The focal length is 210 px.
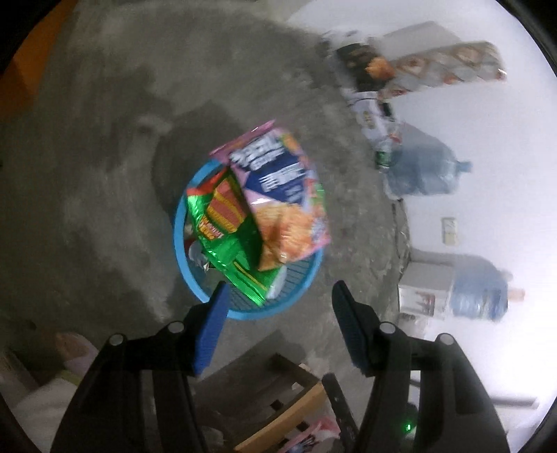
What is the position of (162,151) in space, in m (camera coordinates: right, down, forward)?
(-0.256, -0.185, 0.393)

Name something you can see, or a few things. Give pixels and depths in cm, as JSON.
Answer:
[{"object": "blue basket", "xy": [195, 282], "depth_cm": 24.5}, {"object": "green wrapper", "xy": [226, 240], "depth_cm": 28.5}, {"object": "pink snack bag", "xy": [282, 195], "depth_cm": 27.6}]

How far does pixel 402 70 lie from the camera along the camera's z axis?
0.630 metres

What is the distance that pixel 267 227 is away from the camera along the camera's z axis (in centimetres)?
27.3

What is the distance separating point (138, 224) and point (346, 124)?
32.99 inches

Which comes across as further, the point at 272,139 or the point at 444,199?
the point at 444,199

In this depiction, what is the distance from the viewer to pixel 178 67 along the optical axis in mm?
376

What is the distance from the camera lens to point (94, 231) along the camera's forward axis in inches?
12.39

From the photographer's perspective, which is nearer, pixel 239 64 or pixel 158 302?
pixel 158 302

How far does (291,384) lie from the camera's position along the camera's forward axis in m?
0.662

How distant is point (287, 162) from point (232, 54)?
49.9cm

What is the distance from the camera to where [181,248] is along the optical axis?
235mm

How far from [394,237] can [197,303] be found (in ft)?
3.489

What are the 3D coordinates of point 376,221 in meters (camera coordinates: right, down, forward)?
(0.469, -0.068, 0.948)

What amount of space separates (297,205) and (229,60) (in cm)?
52.5

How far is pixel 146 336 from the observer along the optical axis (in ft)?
1.253

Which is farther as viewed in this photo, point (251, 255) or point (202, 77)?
point (202, 77)

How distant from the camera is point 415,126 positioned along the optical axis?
0.860 metres
